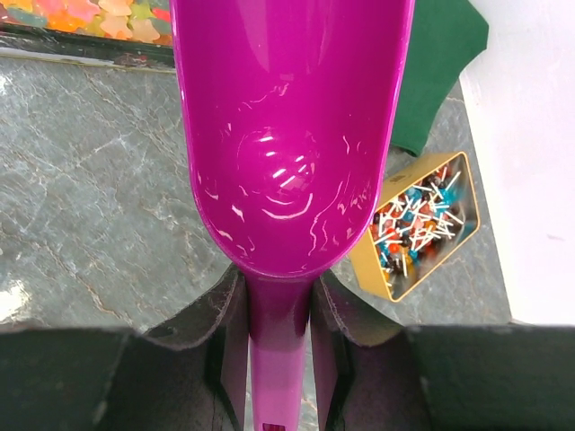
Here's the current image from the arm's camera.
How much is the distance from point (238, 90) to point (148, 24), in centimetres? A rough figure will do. It comes to 22 centimetres.
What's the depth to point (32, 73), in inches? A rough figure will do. The depth is 10 inches.
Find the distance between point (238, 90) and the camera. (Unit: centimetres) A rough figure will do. About 10 centimetres.
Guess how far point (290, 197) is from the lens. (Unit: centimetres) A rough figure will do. 11 centimetres or so.
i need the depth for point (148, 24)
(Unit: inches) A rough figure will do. I'd estimate 11 inches.
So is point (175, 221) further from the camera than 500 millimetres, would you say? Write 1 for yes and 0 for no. 0
